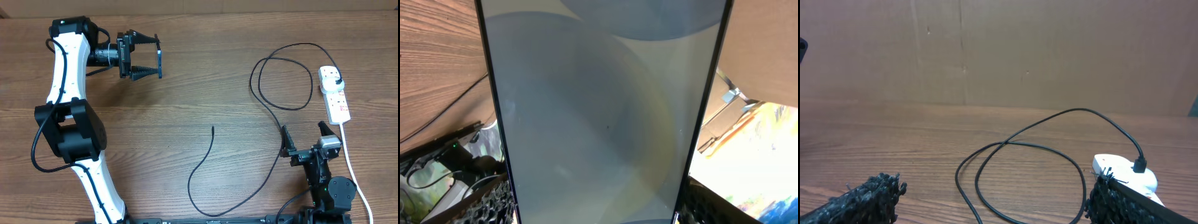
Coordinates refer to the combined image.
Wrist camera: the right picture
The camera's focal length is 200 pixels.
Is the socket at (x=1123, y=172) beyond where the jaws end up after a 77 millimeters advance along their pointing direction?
Yes
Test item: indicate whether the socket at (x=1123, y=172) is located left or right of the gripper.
Right
